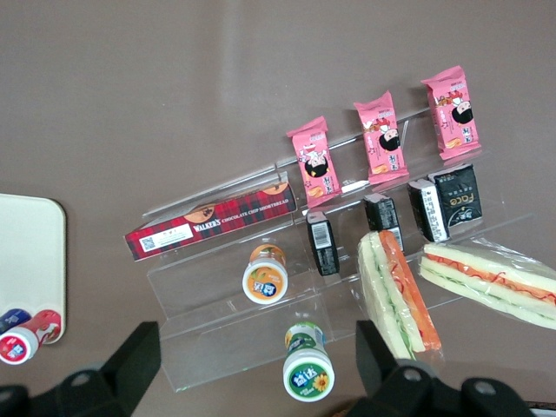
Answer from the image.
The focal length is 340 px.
Prompt: How long would the sandwich at <396, 308> be if I held it up to a ruler?
Response: About 0.138 metres, I think.

Prompt: Would a 0.1 metres slot accommodate the sandwich at <396, 308> widthwise? Write 1 for yes and 0 for no.
Response: 1

Prompt: Depth reading at the sandwich at <396, 308>?
Response: Maybe 0.355 metres.

